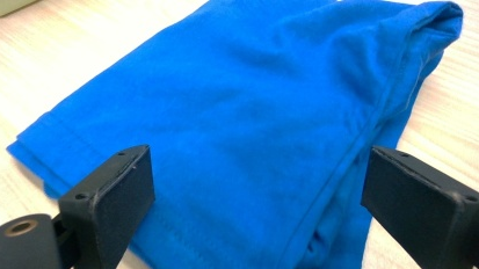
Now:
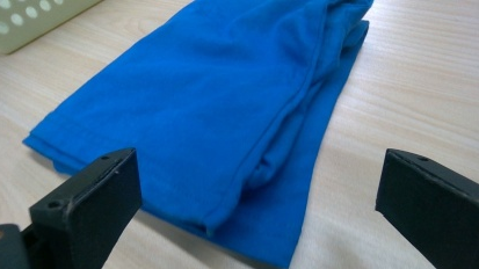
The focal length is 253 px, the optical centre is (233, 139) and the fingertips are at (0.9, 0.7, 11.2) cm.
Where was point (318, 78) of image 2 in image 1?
[382, 121]
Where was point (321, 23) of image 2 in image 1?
[400, 52]
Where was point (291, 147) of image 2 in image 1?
[344, 216]
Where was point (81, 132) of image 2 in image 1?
[81, 149]
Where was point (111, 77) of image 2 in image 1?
[122, 76]
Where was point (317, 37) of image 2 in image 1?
[391, 69]
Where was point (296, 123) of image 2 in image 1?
[350, 180]
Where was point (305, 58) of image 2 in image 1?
[371, 94]
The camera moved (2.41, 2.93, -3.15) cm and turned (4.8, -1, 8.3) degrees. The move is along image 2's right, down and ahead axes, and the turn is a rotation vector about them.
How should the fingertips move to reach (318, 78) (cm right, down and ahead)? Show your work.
Same point in image 1: (382, 121)
Lens distortion: small
Without the rotation = (382, 121) rotated by (-4.8, 1, -8.3) degrees = (384, 120)
Shift in x = 384 - 318 = 66 px
Pixels from centre = 384 - 233 = 151 px
Depth = (focal length · move right - pixels from centre · move ahead) / shift = (253 · 2.41 - 151 · (-3.15)) / 66 = (609.73 - (-475.65)) / 66 = 1085.38 / 66 = 16.4 cm
Right of the camera = (x - centre x) · depth / focal length = (318 - 233) · 16.4 / 253 = 5.5 cm
Down from the camera = (y - centre y) · depth / focal length = (78 - 139) · 16.4 / 253 = -4.0 cm
Offset = (right, down, depth) - fingertips = (5.5, -4.0, 16.4) - (0.9, 0.7, 11.2) = (4.6, -4.7, 5.2) cm
Between the fingers? no
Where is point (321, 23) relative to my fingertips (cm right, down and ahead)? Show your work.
Same point in image 1: (400, 52)
Lens distortion: small
Without the rotation = (400, 52) rotated by (-4.8, 1, -8.3) degrees = (389, 51)
Shift in x = 389 - 321 = 68 px
Pixels from centre = 389 - 233 = 156 px
Depth = (focal length · move right - pixels from centre · move ahead) / shift = (253 · 2.41 - 156 · (-3.15)) / 68 = (609.73 - (-491.4)) / 68 = 1101.13 / 68 = 16.2 cm
Right of the camera = (x - centre x) · depth / focal length = (321 - 233) · 16.2 / 253 = 5.6 cm
Down from the camera = (y - centre y) · depth / focal length = (23 - 139) · 16.2 / 253 = -7.4 cm
Offset = (right, down, depth) - fingertips = (5.6, -7.4, 16.2) - (0.9, 0.7, 11.2) = (4.7, -8.1, 5.0) cm
Between the fingers? no
